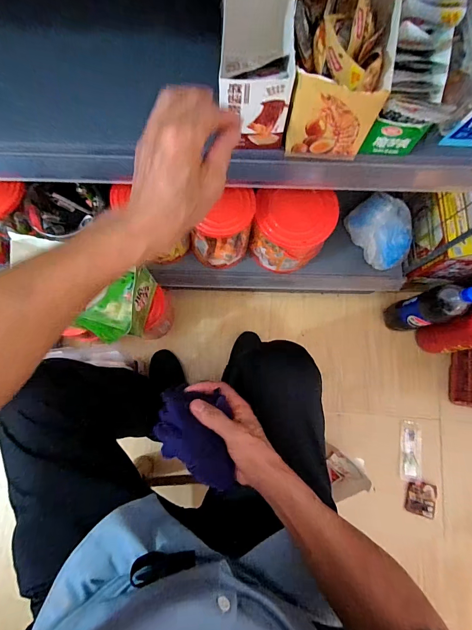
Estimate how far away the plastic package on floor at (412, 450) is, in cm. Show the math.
Endpoints: (410, 420), (410, 481)
True size ≈ 16.9 cm
Size in the image = 481 − 420 = 61 px
Focal length ≈ 330 px
Depth = focal length × true size / size in the image = 330 × 16.9 / 61 = 91.4 cm
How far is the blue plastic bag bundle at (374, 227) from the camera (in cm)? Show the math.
Endpoints: (361, 203), (401, 262)
True size ≈ 17.5 cm
Size in the image = √((401 − 361)² + (262 − 203)²) = 71 px
Depth = focal length × true size / size in the image = 330 × 17.5 / 71 = 81.3 cm
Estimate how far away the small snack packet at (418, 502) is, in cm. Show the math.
Endpoints: (423, 480), (423, 517)
True size ≈ 10.0 cm
Size in the image = 517 − 480 = 37 px
Depth = focal length × true size / size in the image = 330 × 10.0 / 37 = 89.2 cm
